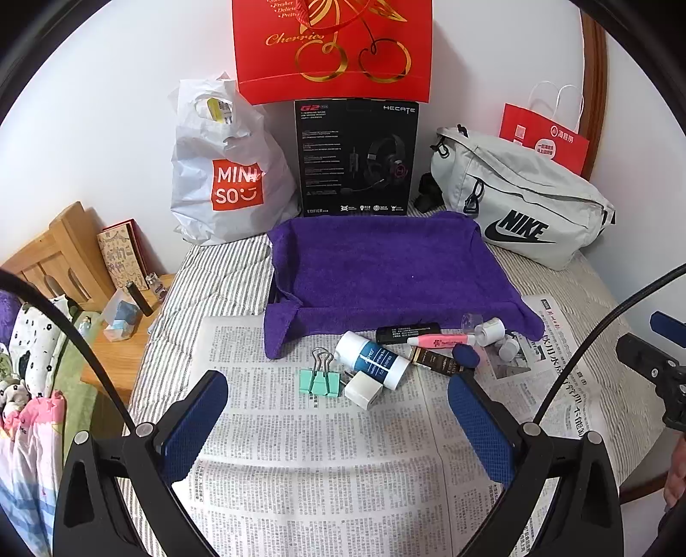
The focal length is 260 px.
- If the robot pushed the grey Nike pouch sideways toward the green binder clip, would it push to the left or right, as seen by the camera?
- left
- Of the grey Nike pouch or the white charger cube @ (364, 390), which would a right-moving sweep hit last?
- the grey Nike pouch
